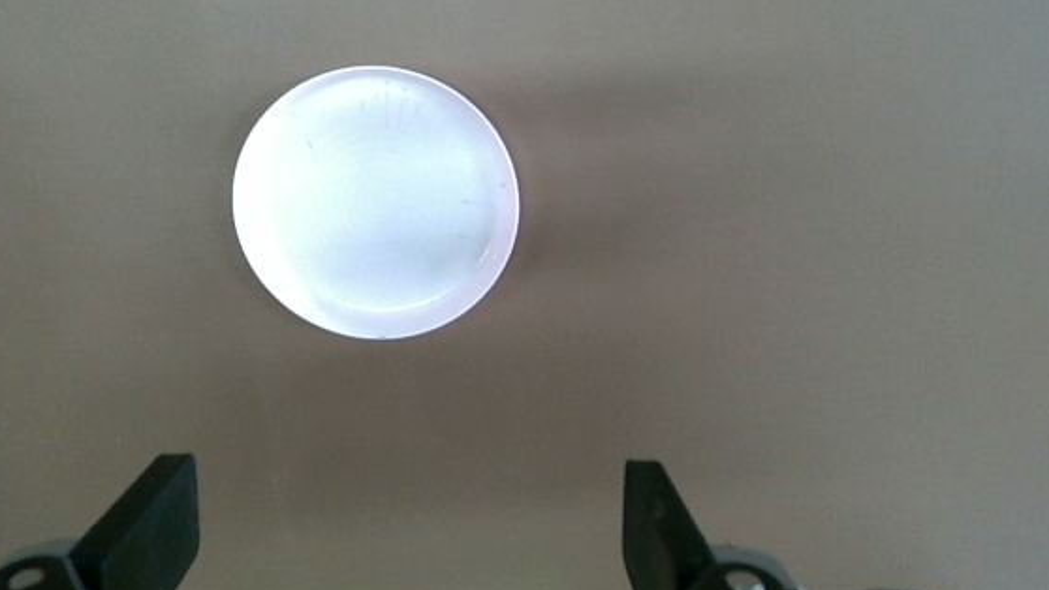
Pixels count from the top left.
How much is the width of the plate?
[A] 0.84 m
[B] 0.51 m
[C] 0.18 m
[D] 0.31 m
[C]
